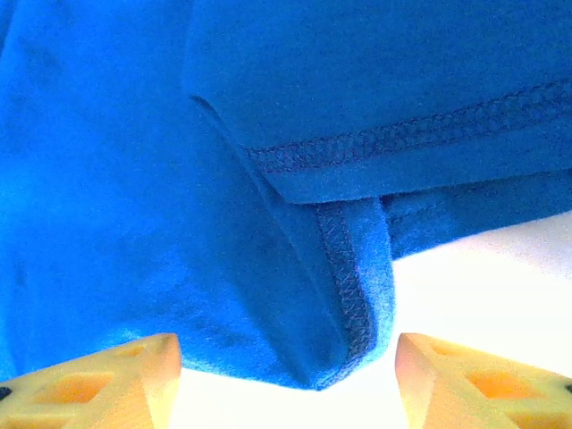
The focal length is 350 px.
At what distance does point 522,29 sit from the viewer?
75 mm

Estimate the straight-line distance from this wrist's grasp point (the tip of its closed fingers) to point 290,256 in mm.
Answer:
30

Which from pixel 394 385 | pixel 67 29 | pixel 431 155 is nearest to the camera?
pixel 431 155

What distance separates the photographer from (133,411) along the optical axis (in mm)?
67

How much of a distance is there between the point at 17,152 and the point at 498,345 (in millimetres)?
204

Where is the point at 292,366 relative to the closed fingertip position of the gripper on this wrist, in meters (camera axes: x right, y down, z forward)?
(0.002, 0.015, 0.026)

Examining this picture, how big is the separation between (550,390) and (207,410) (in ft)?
0.43

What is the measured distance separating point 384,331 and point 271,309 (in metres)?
0.04

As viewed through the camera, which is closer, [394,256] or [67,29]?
[394,256]

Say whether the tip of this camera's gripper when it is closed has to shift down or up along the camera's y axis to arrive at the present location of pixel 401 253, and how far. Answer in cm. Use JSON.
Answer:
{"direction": "up", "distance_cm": 2.5}

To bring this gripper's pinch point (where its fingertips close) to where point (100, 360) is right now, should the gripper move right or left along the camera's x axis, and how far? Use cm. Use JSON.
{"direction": "left", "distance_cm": 4.0}

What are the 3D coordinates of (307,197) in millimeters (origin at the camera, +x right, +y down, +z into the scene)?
(6, -6, 99)

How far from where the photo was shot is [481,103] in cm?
8.0

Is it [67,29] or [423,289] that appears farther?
[67,29]

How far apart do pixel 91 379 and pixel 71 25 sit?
130 mm

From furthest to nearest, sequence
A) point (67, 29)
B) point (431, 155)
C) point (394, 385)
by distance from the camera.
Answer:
1. point (67, 29)
2. point (394, 385)
3. point (431, 155)

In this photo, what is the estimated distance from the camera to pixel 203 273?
5.07 inches

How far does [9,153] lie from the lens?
162mm

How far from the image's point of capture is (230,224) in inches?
4.74

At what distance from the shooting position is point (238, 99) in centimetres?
9.7

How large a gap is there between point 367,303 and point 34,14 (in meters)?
0.16

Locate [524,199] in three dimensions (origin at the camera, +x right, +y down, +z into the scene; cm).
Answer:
(5.7, -0.4, 8.3)

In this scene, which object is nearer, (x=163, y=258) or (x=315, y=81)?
(x=315, y=81)

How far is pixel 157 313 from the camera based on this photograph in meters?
0.14

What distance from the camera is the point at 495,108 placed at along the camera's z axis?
0.08 m

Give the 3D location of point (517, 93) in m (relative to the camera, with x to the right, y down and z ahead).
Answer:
(0.051, -0.028, 0.077)
